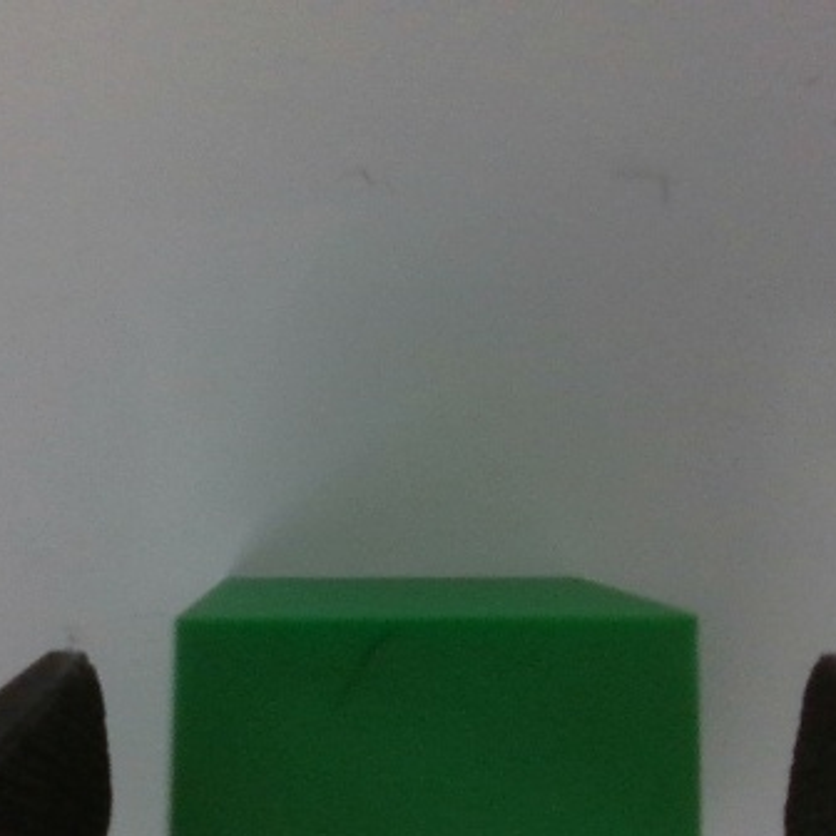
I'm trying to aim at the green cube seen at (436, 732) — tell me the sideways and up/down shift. Left: 0.001 m; up: 0.008 m
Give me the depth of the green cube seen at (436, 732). ~0.110 m
